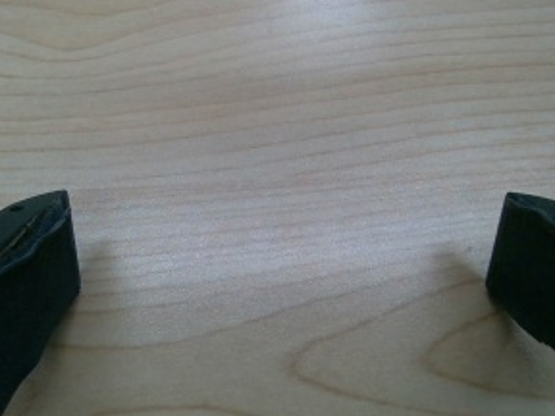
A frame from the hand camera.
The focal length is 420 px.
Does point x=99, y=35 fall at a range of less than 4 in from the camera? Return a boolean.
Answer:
False
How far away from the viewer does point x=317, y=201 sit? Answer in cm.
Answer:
Roughly 10.6 cm from the viewpoint.
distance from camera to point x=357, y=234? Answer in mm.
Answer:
The depth is 103 mm.
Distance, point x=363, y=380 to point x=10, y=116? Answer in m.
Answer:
roughly 0.111 m
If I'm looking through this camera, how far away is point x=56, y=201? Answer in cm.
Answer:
Approximately 7.4 cm.
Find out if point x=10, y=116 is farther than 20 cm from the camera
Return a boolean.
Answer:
False
